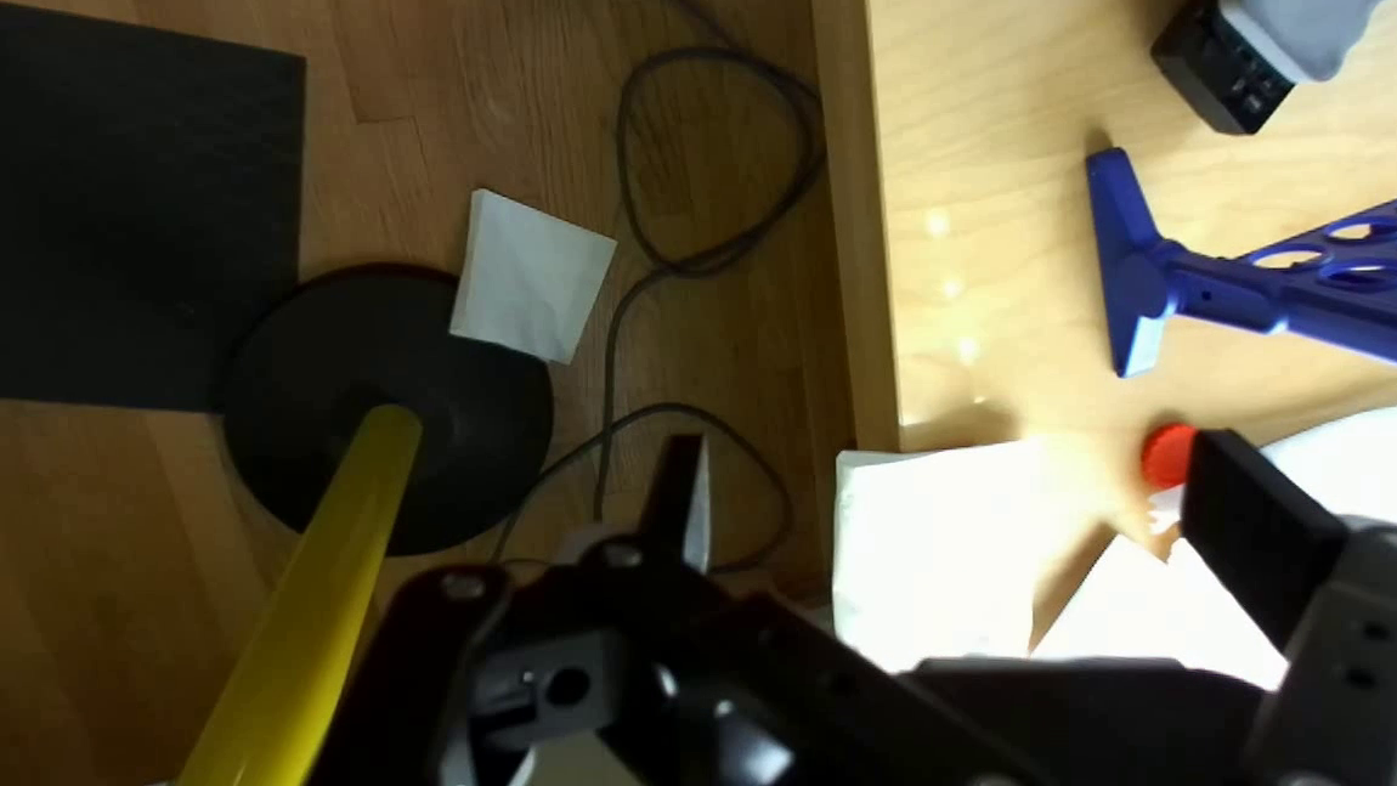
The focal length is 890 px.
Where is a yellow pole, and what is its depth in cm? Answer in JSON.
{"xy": [267, 723], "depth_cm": 49.3}
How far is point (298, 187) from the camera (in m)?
0.91
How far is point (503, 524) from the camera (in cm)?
105.4
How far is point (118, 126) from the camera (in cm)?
85.6
